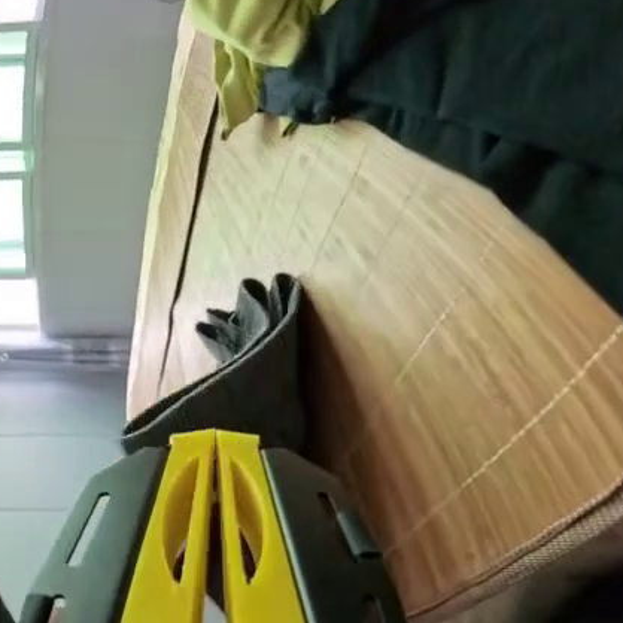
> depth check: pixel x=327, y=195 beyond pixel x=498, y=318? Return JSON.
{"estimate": true}
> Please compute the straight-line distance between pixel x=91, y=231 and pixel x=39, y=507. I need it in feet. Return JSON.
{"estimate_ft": 5.7}
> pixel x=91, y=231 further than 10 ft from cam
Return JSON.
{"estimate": false}
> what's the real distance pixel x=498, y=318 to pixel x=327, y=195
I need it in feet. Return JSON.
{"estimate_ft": 0.7}
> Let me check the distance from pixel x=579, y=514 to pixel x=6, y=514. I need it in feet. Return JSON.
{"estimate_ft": 8.9}
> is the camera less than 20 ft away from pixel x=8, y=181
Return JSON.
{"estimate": true}
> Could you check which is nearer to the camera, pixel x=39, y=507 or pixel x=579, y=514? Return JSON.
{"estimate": "pixel x=579, y=514"}
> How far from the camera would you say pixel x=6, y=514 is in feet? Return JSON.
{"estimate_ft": 5.9}
